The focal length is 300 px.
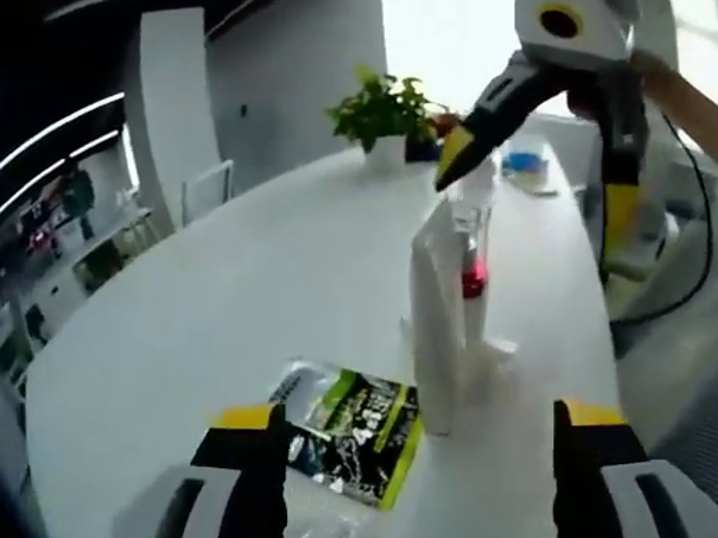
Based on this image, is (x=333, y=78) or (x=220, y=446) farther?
(x=333, y=78)

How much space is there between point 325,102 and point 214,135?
3.577 ft

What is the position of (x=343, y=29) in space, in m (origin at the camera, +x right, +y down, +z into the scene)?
(-0.230, -1.978, 1.868)

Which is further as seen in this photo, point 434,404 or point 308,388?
point 308,388

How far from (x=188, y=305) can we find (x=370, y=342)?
34.6 cm

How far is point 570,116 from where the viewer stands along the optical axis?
1475 mm

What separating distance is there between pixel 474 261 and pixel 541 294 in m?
0.221

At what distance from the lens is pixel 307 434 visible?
0.226m

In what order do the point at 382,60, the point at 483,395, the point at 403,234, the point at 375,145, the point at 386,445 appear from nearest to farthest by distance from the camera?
the point at 386,445
the point at 483,395
the point at 403,234
the point at 375,145
the point at 382,60

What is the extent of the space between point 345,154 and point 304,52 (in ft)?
4.925

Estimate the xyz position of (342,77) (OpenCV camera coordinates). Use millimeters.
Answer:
(-205, -1600, 2109)

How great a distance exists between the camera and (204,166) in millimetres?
2362

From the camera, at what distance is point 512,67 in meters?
0.158

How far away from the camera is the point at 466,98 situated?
1832mm

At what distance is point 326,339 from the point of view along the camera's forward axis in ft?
1.089

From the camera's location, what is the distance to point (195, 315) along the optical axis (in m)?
0.428

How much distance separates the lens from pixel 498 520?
131mm

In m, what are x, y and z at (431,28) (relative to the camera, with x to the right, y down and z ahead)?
(0.444, -1.821, 1.630)

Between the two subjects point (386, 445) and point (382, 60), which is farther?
point (382, 60)

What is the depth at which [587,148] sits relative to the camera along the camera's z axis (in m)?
1.511

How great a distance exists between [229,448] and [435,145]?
1116mm

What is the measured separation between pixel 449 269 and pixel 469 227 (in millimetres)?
43

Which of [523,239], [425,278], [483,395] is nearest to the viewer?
[425,278]
